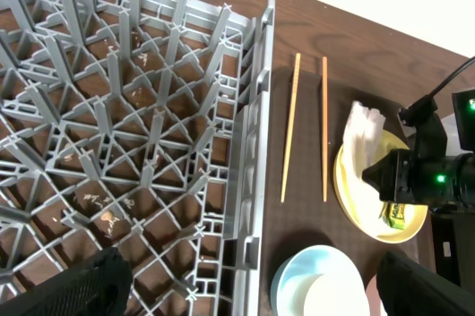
Which half, bottom or top, does the light-blue bowl near 319,260 occupy after the frame is given a three-quarter turn anticlockwise?
bottom
A card covers exactly one half of the image, right or left. Which half must it be if the part of the light-blue bowl near 319,260 is showing?
left
